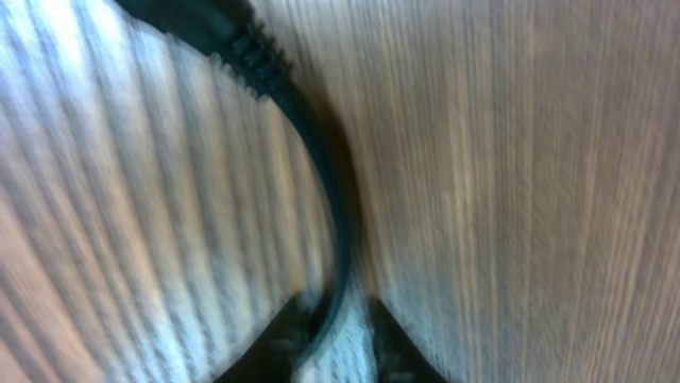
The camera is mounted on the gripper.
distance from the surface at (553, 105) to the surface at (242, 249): 84 millimetres
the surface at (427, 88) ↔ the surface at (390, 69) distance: 10 millimetres
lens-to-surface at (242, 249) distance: 90 millimetres
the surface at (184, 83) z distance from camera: 73 millimetres
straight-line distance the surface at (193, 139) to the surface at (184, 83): 12 millimetres
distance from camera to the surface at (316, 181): 84 millimetres
